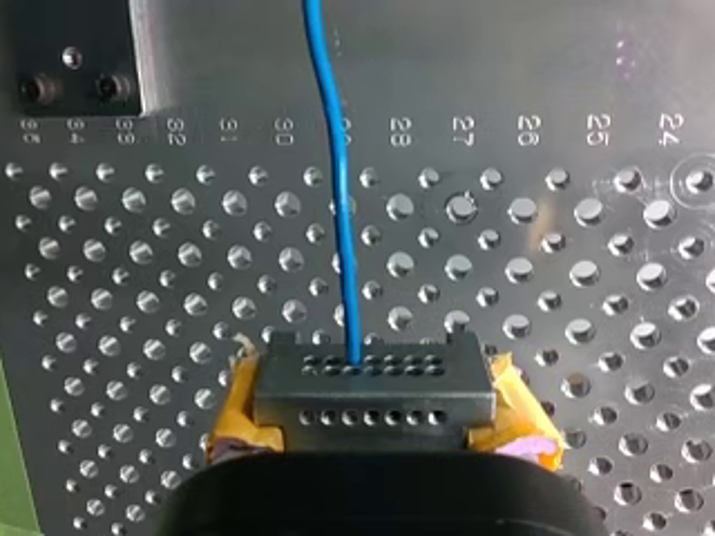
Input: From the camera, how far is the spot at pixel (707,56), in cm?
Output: Estimated at 19.0 cm.
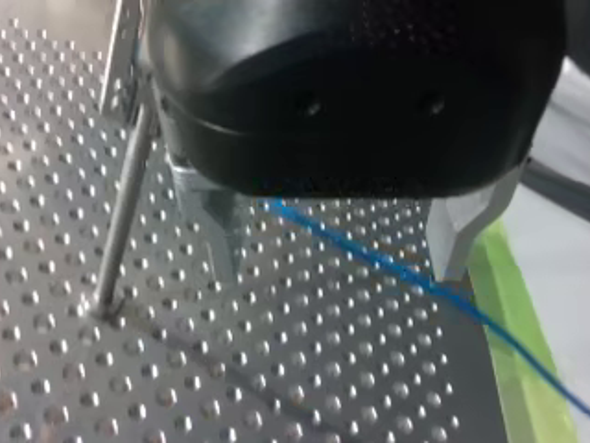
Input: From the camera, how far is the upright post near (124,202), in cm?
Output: Estimated at 22.3 cm.
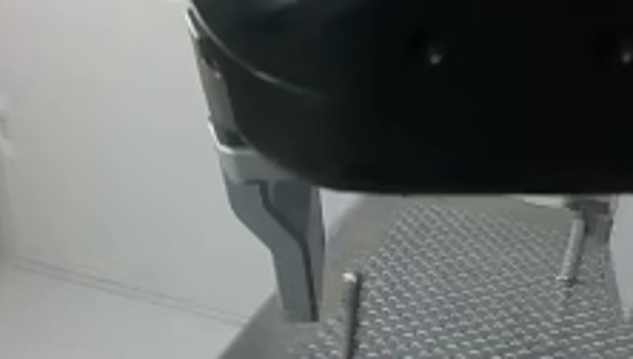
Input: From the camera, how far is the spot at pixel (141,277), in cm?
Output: Estimated at 192.0 cm.
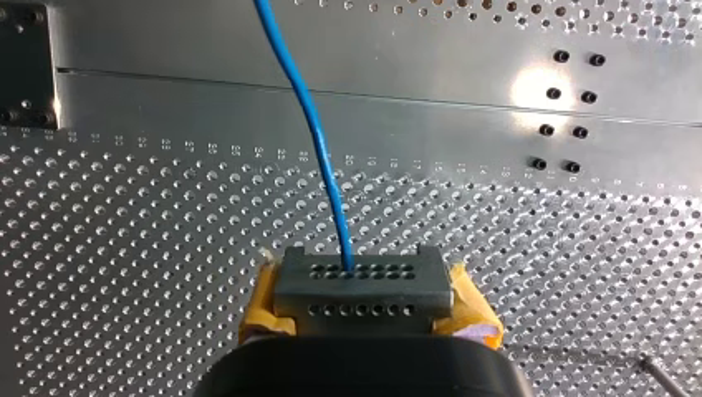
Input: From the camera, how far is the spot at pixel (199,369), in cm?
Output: Estimated at 50.4 cm.
